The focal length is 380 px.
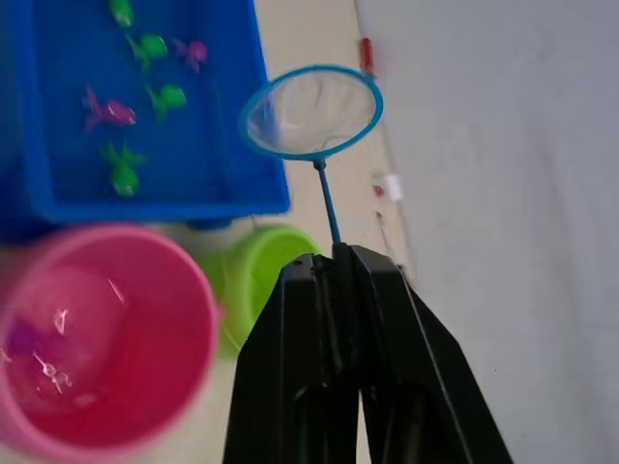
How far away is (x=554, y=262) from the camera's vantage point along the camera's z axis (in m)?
0.548

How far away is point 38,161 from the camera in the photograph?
18.1 centimetres

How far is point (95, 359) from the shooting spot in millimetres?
235

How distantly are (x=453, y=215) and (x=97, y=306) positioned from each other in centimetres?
54.1

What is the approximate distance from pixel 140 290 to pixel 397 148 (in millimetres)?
531

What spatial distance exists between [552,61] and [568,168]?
5.86 inches

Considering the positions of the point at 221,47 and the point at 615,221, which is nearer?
the point at 221,47

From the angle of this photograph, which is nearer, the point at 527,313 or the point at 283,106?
the point at 283,106

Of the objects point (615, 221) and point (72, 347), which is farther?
point (615, 221)

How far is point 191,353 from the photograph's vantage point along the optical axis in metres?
0.235

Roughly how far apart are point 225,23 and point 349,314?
0.348 m

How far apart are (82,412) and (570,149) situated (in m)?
0.615

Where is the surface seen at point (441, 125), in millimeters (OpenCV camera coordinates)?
(217, -170, 619)

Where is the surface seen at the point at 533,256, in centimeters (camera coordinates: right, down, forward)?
(33.7, 4.2, 56.4)

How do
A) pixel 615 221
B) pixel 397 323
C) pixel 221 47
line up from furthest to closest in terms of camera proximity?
pixel 615 221 → pixel 221 47 → pixel 397 323

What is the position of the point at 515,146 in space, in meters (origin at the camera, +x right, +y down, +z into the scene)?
(0.307, -0.123, 0.560)

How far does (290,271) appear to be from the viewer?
7.7 centimetres

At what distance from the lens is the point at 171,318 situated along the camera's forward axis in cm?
24.4

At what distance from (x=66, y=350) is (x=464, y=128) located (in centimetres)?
59.1

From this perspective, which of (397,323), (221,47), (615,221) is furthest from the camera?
(615,221)

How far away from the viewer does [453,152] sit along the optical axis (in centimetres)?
61.3

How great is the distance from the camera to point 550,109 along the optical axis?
1.718 feet

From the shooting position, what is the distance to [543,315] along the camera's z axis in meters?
0.565
